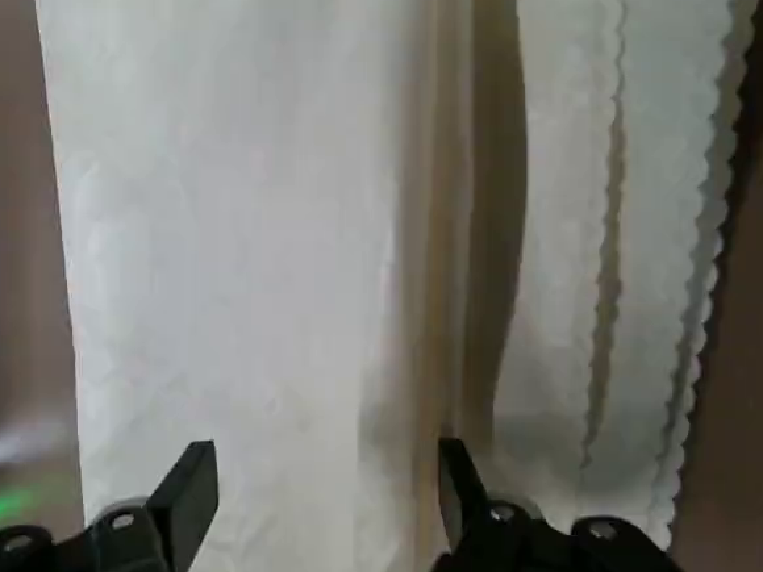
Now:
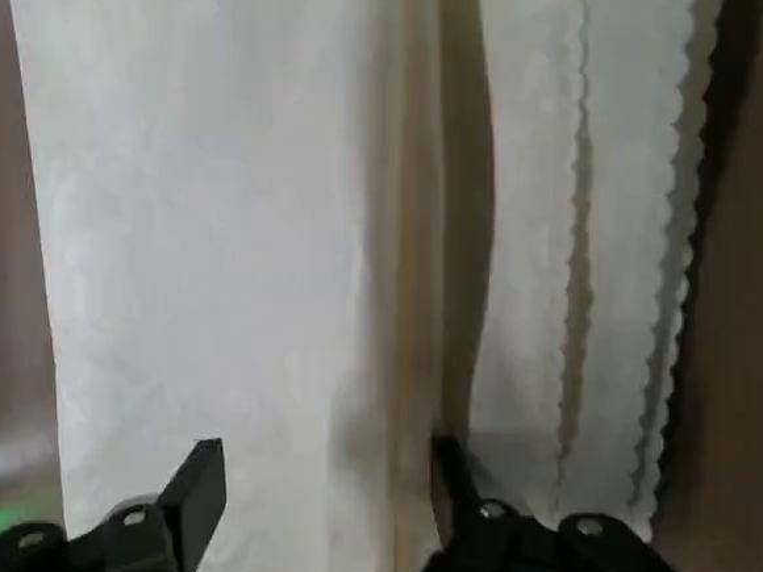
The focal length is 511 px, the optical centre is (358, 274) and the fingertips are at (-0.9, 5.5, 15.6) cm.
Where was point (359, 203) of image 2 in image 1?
[390, 194]
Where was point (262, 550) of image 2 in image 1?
[284, 533]
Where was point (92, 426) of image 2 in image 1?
[111, 415]
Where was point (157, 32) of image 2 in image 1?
[182, 25]
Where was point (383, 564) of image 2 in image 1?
[404, 549]
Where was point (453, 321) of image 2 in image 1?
[480, 310]
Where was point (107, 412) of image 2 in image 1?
[125, 401]
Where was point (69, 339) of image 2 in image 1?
[89, 328]
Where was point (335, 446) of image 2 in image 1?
[363, 433]
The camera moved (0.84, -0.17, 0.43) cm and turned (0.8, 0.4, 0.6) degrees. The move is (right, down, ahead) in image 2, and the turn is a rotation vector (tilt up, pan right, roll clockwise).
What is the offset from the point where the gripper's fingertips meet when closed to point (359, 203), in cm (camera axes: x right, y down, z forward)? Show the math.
Same point in image 1: (390, 194)
Lens distortion: small
Corrected for the turn = (390, 194) rotated by (-0.8, -0.4, -0.6) degrees = (386, 201)
Shift in x = 386 - 359 = 27 px
Pixels from centre = 386 - 358 = 28 px
Depth = (focal length * move right - pixels from centre * move ahead) / shift = (511 * 0.84 - 28 * 0.43) / 27 = (429.24 - 12.04) / 27 = 417.2 / 27 = 15.5 cm
Right of the camera = (x - centre x) * depth / focal length = (359 - 358) * 15.5 / 511 = 0.0 cm
Down from the camera = (y - centre y) * depth / focal length = (203 - 274) * 15.5 / 511 = -2.2 cm
Offset = (right, down, depth) - fingertips = (0.0, -2.2, 15.5) - (-0.9, 5.5, 15.6) = (0.9, -7.7, -0.1) cm
Between the fingers? no
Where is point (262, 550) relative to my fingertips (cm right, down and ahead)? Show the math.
Same point in image 1: (284, 533)
Lens distortion: small
Corrected for the turn = (284, 533) rotated by (-0.8, -0.4, -0.6) degrees = (283, 543)
Shift in x = 283 - 262 = 21 px
Pixels from centre = 283 - 358 = -75 px
Depth = (focal length * move right - pixels from centre * move ahead) / shift = (511 * 0.84 - (-75) * 0.43) / 21 = (429.24 - (-32.25)) / 21 = 461.49 / 21 = 22.0 cm
Right of the camera = (x - centre x) * depth / focal length = (262 - 358) * 22.0 / 511 = -4.1 cm
Down from the camera = (y - centre y) * depth / focal length = (550 - 274) * 22.0 / 511 = 11.9 cm
Offset = (right, down, depth) - fingertips = (-4.1, 11.9, 22.0) - (-0.9, 5.5, 15.6) = (-3.2, 6.4, 6.4) cm
Between the fingers? no
